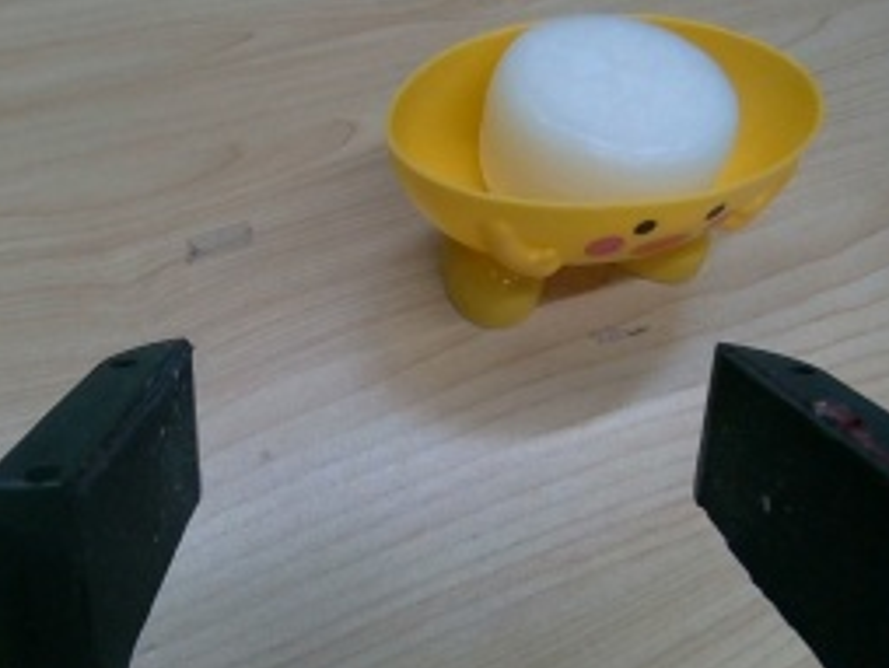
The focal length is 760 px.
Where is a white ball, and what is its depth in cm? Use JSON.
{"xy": [614, 110], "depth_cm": 18.6}
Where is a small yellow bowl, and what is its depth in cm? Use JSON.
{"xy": [516, 239], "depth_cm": 18.8}
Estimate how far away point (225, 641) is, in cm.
17.1
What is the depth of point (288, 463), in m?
0.20
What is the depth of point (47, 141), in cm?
25.6
